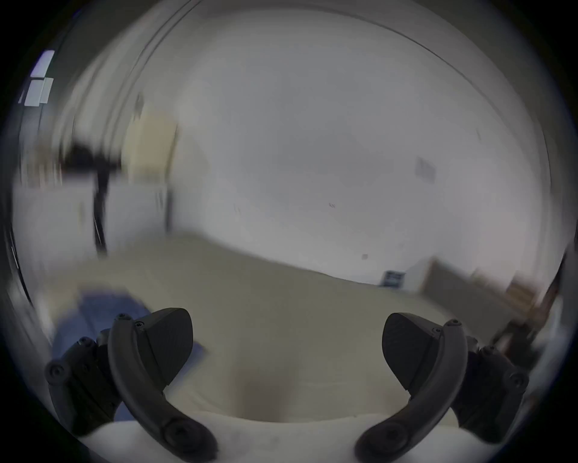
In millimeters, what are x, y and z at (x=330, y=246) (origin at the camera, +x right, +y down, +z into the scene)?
(284, 100, 1164)

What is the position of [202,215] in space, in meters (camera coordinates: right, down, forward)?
(-0.723, -0.143, 1.297)

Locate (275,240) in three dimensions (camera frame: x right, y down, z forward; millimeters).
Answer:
(-101, 58, 1223)

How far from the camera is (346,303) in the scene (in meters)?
0.746

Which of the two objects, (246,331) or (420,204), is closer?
(246,331)

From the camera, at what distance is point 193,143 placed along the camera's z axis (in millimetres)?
1196

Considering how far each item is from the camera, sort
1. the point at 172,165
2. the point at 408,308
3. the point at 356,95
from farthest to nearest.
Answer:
the point at 172,165 → the point at 356,95 → the point at 408,308

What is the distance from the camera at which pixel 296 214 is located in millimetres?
1167

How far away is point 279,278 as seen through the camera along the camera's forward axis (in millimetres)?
926

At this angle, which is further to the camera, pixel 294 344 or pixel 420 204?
pixel 420 204

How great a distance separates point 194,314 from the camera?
501mm

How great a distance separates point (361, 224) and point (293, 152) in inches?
26.63

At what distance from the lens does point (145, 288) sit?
533mm

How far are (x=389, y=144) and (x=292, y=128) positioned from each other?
0.690 metres

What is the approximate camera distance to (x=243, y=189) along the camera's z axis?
1199mm

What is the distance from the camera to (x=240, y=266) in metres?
0.984

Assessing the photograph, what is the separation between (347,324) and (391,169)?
1.017 meters

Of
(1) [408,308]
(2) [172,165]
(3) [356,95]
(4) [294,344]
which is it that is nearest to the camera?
(4) [294,344]

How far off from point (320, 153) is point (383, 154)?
0.444 meters

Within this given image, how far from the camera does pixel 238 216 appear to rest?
124.1 cm

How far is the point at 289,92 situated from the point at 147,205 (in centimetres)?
133.7

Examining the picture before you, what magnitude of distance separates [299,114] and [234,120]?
1.673 feet
